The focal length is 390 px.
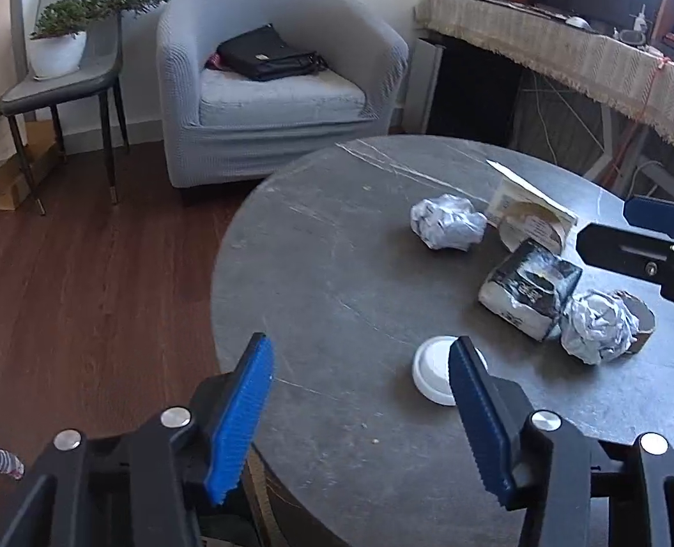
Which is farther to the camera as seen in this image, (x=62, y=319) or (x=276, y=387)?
(x=62, y=319)

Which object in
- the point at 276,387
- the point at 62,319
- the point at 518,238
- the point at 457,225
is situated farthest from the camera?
the point at 62,319

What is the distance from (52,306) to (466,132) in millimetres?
1710

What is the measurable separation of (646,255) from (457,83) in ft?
5.25

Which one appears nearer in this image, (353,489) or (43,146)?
(353,489)

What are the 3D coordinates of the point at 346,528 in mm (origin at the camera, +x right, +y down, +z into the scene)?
(2, 110, 143)

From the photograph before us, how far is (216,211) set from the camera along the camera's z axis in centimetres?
116.9

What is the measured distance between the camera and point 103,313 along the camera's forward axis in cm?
83.6

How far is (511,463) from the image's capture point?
0.07m

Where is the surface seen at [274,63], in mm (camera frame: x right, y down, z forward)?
(-200, -637, 1068)

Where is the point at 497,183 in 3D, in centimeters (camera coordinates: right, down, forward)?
(16.9, -9.3, 38.1)

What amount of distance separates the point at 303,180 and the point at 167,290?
2.316ft

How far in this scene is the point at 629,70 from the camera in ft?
2.21

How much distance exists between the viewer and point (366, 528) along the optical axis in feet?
0.47

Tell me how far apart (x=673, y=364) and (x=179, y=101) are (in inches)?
41.63

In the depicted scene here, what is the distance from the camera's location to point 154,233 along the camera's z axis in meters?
1.06

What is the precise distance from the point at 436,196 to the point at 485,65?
1.44 metres

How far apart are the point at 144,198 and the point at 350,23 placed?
0.89 metres

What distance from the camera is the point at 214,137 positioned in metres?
0.97

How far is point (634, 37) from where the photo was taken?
650 mm

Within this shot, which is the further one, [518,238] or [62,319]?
[62,319]

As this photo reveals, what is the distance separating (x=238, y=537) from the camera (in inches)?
20.54

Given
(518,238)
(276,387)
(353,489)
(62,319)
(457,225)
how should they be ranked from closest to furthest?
(353,489) < (276,387) < (457,225) < (518,238) < (62,319)
